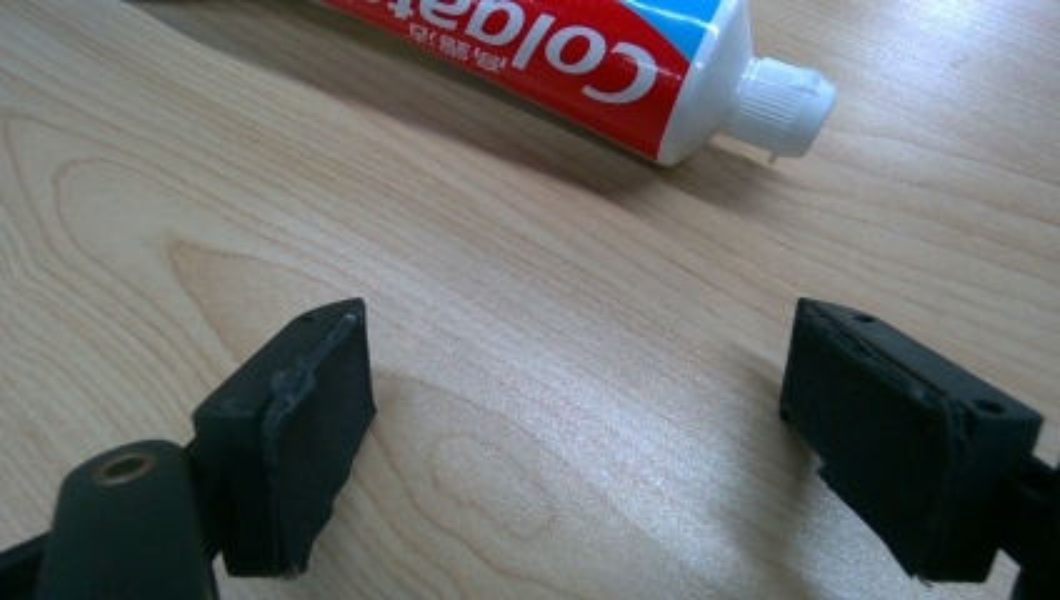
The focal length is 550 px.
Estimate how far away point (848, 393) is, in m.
0.074
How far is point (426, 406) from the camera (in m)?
0.105
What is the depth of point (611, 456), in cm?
10.0
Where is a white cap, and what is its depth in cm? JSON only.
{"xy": [786, 96], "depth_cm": 10.9}
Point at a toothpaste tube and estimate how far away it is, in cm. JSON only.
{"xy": [641, 68], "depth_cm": 10.6}
